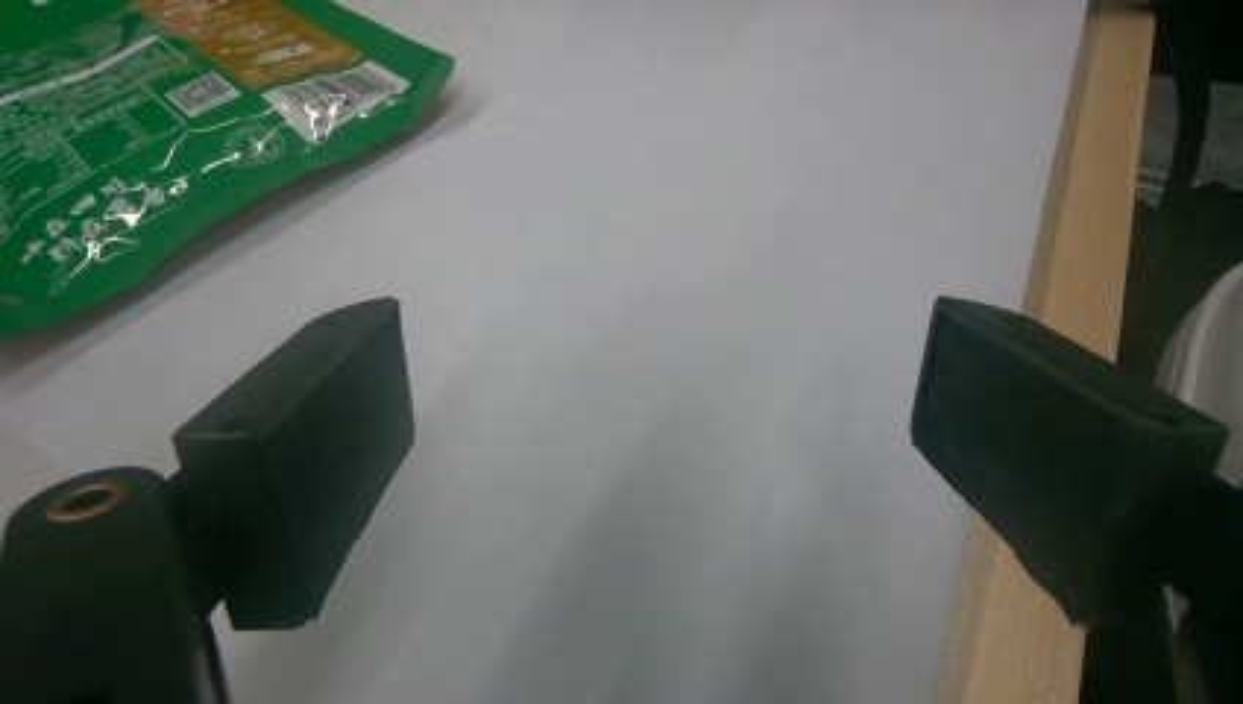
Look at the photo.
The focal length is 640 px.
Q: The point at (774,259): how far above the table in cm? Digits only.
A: 0.0
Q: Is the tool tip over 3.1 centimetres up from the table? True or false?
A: true
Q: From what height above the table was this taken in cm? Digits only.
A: 12.5
